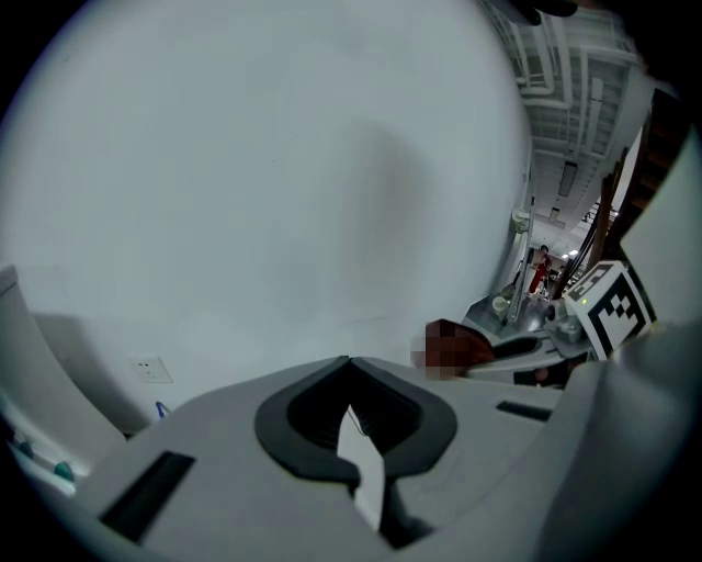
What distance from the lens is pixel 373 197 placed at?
0.321m

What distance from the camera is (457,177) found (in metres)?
0.451

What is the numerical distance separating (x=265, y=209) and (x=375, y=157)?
0.233 metres

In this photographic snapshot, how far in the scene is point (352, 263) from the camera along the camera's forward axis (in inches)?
14.22

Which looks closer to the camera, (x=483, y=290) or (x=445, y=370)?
(x=445, y=370)

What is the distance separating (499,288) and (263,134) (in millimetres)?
2662

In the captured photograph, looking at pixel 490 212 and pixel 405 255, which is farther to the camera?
pixel 490 212

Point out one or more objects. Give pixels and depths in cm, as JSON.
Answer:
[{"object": "blank wall", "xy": [273, 176], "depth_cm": 21.5}]

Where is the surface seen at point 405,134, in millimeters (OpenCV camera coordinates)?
(125, -327, 294)

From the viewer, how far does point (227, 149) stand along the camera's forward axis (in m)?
0.164

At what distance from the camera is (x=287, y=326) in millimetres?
335

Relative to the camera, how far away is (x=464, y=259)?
2.334ft

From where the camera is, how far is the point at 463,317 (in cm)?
114.3

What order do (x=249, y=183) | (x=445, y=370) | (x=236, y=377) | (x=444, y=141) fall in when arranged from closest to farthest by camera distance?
(x=445, y=370), (x=249, y=183), (x=236, y=377), (x=444, y=141)

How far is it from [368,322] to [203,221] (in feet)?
1.454

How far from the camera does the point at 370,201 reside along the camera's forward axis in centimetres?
32.2

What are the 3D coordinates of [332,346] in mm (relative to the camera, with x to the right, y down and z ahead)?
(-47, 185, 433)

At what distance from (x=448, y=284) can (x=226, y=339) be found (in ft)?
2.707
